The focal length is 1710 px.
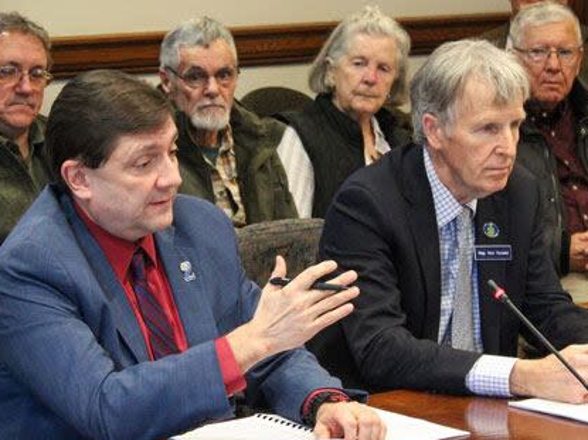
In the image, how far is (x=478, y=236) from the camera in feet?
11.0

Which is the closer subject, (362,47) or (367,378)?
(367,378)

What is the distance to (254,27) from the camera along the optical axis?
6.21 m

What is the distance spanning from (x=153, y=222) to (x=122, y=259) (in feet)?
0.30

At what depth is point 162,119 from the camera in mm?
2742

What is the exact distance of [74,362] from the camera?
8.41ft

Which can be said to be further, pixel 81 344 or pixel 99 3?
pixel 99 3

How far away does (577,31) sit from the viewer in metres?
5.00

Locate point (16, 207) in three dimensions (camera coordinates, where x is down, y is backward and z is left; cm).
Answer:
(-3, -409, 67)

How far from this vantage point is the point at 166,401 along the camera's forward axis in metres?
2.53

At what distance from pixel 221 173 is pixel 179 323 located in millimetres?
1793

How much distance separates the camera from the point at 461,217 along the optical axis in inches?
132

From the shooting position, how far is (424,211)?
3.32 meters

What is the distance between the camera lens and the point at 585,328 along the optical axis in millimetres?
3375

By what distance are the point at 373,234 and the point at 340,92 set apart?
5.34 feet

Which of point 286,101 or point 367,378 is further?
point 286,101

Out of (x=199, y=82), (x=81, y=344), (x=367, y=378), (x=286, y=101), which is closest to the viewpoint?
(x=81, y=344)

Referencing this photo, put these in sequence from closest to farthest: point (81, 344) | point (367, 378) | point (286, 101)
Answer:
point (81, 344), point (367, 378), point (286, 101)

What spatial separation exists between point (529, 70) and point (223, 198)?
3.37 feet

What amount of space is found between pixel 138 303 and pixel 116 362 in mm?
140

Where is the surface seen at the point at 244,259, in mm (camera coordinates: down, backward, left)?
(80, -3453, 100)

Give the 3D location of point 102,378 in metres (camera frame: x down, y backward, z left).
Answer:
(0.24, -2.55, 0.29)

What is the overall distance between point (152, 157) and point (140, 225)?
0.11 metres
